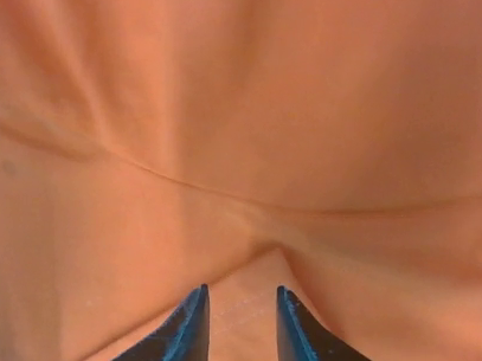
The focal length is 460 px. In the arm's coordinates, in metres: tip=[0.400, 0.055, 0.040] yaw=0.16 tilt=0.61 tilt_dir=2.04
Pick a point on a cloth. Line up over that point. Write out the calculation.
Cloth: pixel (250, 104)
Spot straight below the gripper: (257, 271)
Error right in the picture ≈ -0.002 m
Error up in the picture ≈ 0.061 m
Picture right, in the arm's axes = (cos(yaw), sin(yaw)) = (cos(0.16), sin(0.16)) = (0.987, 0.159)
Picture up, in the arm's axes = (-sin(yaw), cos(yaw)) = (-0.159, 0.987)
Move = error right * picture right + error up * picture up = -0.002 * (0.987, 0.159) + 0.061 * (-0.159, 0.987) = (-0.012, 0.060) m
New position = tip + move = (0.400, 0.055) + (-0.012, 0.060) = (0.388, 0.115) m
Length of the move = sqrt((-0.012)^2 + 0.060^2) = 0.061 m
Already lined up (within 0.02 m)? 0.061 >= 0.02, so no
